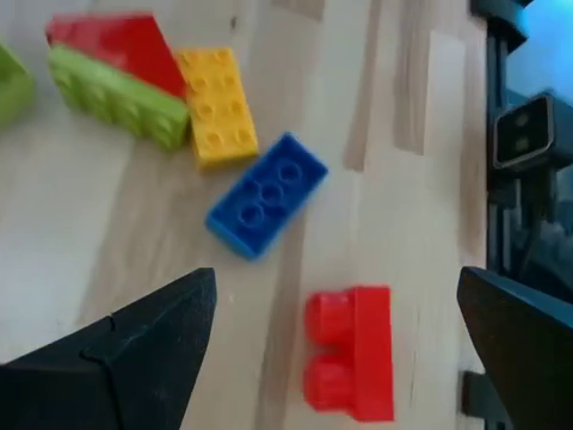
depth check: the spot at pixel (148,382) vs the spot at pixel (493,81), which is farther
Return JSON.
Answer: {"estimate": "spot at pixel (493,81)"}
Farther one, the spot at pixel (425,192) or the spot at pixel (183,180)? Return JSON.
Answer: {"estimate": "spot at pixel (425,192)"}
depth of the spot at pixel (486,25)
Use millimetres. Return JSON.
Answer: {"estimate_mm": 313}
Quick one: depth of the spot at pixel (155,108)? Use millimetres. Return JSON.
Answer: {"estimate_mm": 184}
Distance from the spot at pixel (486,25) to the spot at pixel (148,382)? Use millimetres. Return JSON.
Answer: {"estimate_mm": 362}
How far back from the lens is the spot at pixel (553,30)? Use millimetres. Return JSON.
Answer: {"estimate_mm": 1681}
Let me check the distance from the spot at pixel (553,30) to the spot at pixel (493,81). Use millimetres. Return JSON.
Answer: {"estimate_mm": 1884}
